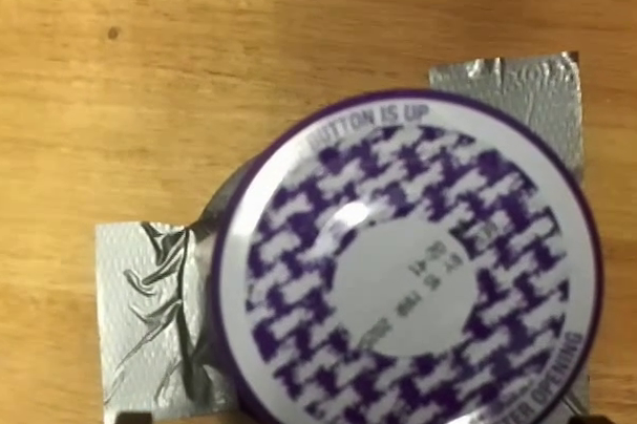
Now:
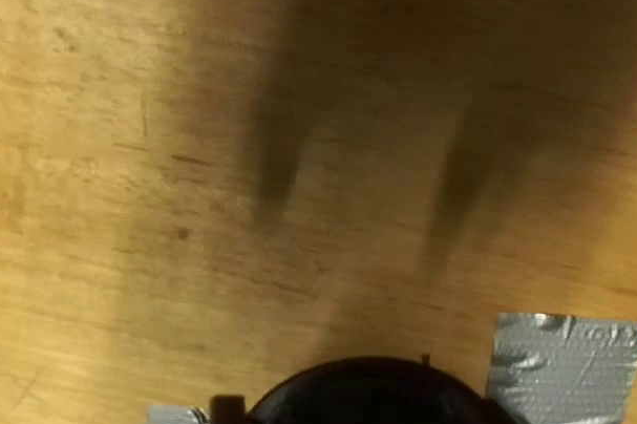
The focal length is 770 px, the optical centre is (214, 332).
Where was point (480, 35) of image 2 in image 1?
out of view
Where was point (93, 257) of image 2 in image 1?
[30, 71]
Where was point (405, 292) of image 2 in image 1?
[333, 60]
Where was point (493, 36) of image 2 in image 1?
out of view
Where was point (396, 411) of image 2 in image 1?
hidden
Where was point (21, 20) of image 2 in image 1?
out of view
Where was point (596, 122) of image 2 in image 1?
out of view
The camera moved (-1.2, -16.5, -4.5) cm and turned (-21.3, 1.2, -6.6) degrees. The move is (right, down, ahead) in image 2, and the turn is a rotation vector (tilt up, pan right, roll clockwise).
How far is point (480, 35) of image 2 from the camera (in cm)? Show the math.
Same point in image 1: out of view, so can't triangulate
Depth: about 22.6 cm
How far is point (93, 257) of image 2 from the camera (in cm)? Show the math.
Same point in image 1: (30, 71)
Lens distortion: small
Without the rotation = (30, 71) rotated by (21.3, -1.2, 6.6) degrees = (24, -345)
Parallax in y = -345 - 257 = -602 px
Pixels from centre = -345 - 332 = -677 px
Depth = (focal length * move down - pixels from centre * move ahead) / parallax = (770 * (-16.5) - (-677) * (-4.5)) / (-602) = (-12705 - 3046.5) / (-602) = -15751.5 / (-602) = 26.2 cm
